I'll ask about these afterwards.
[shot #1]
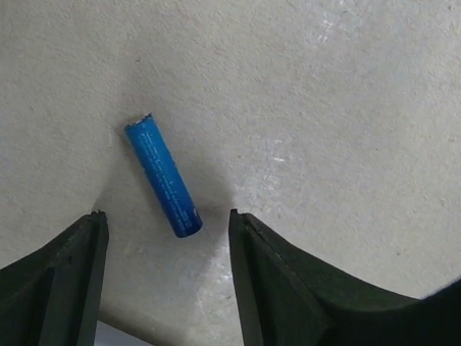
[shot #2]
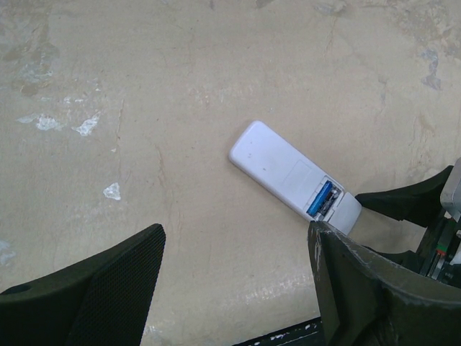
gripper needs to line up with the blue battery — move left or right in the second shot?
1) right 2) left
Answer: 1)
